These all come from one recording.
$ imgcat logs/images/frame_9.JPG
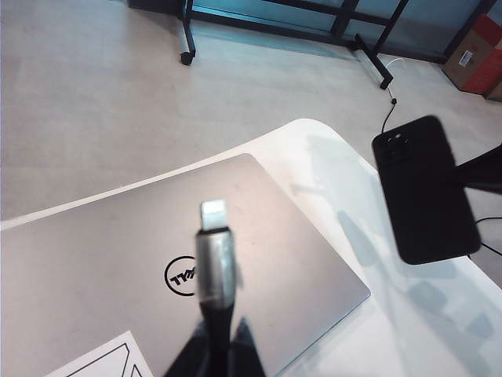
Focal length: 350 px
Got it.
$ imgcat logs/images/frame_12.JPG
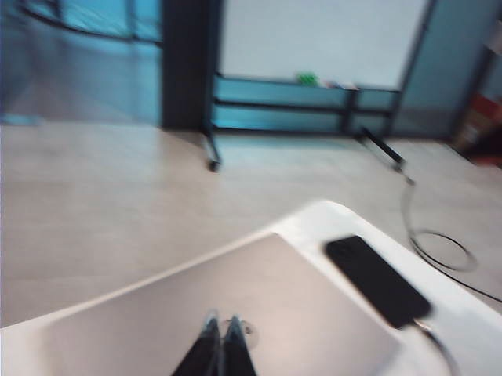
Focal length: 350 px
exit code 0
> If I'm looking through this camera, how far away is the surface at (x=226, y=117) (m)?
2.43 metres
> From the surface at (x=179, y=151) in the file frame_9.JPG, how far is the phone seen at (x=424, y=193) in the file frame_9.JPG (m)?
1.14 metres
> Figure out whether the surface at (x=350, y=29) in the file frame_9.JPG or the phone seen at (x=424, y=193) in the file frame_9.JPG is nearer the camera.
The phone seen at (x=424, y=193) in the file frame_9.JPG
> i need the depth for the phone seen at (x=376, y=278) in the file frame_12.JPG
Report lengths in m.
0.51 metres
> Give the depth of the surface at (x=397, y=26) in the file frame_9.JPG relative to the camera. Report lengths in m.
2.55 metres
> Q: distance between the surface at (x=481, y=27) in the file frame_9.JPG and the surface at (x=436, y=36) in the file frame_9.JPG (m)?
0.30 metres
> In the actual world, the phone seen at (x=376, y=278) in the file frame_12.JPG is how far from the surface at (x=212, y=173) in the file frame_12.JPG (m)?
1.56 metres
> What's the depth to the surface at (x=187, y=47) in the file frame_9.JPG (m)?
1.87 metres
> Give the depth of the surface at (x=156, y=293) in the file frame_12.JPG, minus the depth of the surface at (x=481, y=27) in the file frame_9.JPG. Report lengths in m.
-2.05 metres
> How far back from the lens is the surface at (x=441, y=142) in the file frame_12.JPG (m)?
2.98 metres
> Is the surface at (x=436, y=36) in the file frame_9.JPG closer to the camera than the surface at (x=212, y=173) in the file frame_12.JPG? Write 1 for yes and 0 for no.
0
